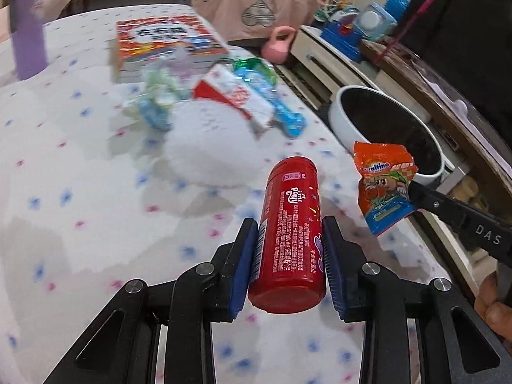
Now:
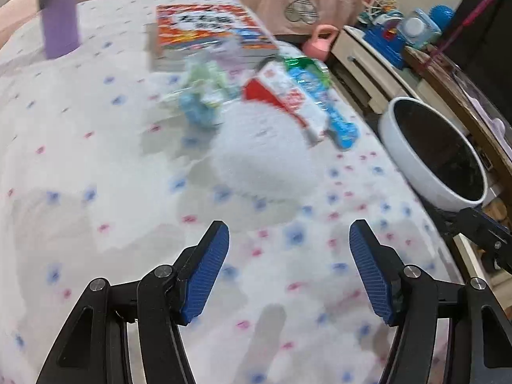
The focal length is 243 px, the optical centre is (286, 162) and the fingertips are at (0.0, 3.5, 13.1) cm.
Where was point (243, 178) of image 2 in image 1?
[196, 169]
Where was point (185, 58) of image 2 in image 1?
[142, 68]
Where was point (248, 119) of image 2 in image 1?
[197, 117]
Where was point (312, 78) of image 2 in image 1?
[258, 76]
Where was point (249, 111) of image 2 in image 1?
[197, 109]
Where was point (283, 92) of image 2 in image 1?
[229, 90]
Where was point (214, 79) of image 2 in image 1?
[166, 84]
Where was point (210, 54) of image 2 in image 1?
[163, 62]
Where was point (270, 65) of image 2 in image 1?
[218, 67]
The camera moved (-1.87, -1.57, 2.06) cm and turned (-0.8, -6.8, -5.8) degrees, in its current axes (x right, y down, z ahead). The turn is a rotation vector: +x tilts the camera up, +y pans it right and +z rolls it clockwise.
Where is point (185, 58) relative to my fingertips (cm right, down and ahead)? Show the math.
Same point in image 1: (142, 68)
Lens distortion: too large to triangulate
Depth ≈ 24.8 cm
Right of the camera ≈ -11.7 cm
Down from the camera ≈ -12.1 cm
Offset = (right, down, depth) - fingertips = (-11.7, -12.1, 24.8) - (0.0, 3.5, 13.1) = (-11.7, -15.6, 11.7) cm
If I closed now, would that point be between the fingertips? no
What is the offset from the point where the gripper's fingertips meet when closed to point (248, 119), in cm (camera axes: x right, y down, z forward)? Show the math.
Same point in image 1: (197, 117)
Lens distortion: too large to triangulate
Depth ≈ 16.1 cm
Right of the camera = (x - centre x) * depth / focal length = (248 - 286) * 16.1 / 243 = -2.5 cm
Down from the camera = (y - centre y) * depth / focal length = (119 - 162) * 16.1 / 243 = -2.8 cm
Offset = (right, down, depth) - fingertips = (-2.5, -2.8, 16.1) - (0.0, 3.5, 13.1) = (-2.5, -6.3, 3.0) cm
If I closed now, would that point be between the fingertips? no
